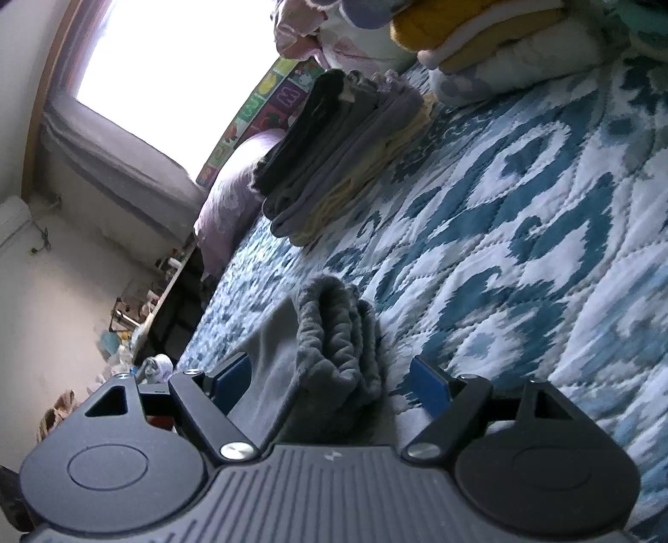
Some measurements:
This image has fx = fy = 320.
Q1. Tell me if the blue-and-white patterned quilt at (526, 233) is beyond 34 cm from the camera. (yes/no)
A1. no

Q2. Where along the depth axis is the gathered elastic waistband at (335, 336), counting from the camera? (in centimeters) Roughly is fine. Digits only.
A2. 15

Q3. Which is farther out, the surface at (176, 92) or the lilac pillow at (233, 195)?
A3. surface at (176, 92)

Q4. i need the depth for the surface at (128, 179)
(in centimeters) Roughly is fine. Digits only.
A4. 166

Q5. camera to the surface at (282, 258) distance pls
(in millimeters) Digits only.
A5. 526

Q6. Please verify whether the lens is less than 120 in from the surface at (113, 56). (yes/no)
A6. yes

